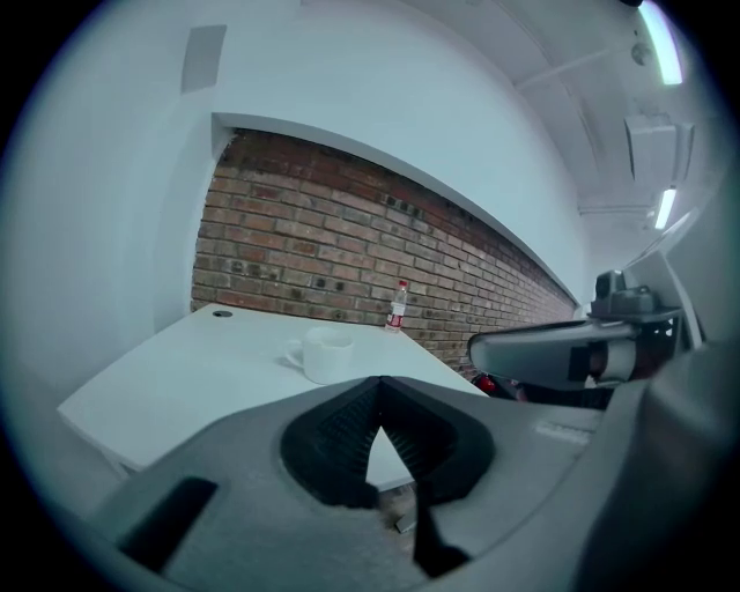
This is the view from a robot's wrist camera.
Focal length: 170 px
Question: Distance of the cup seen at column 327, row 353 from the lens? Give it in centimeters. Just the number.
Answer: 30.5

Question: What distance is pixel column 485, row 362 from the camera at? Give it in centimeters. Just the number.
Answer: 9.8

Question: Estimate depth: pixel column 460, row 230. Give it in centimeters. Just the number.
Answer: 87.9

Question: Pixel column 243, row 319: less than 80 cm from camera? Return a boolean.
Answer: true

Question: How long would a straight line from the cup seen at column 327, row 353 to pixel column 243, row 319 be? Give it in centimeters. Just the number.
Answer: 37.7

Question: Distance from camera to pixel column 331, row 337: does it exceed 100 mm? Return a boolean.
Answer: true

